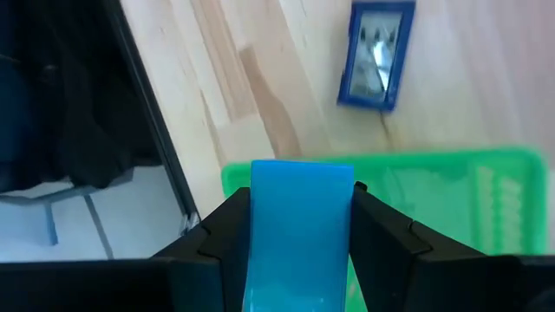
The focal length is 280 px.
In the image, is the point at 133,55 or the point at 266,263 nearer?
the point at 266,263

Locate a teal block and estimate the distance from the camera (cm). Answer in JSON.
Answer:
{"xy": [302, 230], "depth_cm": 9.6}

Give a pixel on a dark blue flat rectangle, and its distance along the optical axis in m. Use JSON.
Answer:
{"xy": [375, 53], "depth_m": 0.173}

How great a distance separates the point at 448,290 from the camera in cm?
5.0

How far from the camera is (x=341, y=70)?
200 mm

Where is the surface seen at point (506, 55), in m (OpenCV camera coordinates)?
(0.131, -0.057, 0.161)

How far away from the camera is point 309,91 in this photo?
212mm

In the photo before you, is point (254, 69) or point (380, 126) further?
point (254, 69)

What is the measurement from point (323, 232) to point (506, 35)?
16.0 cm

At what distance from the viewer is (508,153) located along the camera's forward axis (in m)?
0.169

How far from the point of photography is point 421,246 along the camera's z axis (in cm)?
6.3

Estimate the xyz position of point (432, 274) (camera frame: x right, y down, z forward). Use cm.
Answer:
(3.0, 2.3, 5.5)

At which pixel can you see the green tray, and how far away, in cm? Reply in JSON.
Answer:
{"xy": [451, 187], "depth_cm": 18.4}

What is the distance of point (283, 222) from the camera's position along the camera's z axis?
0.315ft

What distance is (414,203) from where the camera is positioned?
197 mm

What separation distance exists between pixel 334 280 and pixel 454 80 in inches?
5.81

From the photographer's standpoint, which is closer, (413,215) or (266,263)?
(266,263)

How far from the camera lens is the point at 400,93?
7.33 inches

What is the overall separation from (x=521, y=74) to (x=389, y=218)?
149 millimetres
